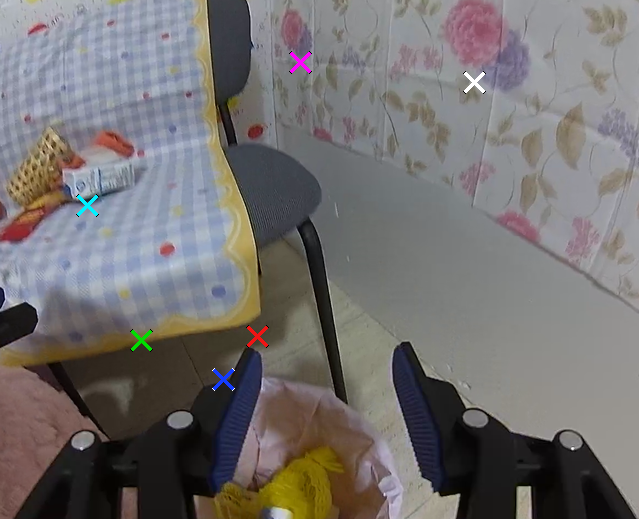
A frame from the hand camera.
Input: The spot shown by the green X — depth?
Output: 33.4 cm.
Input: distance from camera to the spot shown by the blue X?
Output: 71.9 cm.
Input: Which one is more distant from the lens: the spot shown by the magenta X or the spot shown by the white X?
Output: The spot shown by the magenta X.
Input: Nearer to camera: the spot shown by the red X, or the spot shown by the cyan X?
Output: The spot shown by the cyan X.
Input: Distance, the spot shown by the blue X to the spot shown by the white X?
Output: 75.9 cm.
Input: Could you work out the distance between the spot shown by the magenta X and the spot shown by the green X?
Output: 70.5 cm.
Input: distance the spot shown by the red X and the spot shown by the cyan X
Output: 53.5 cm.
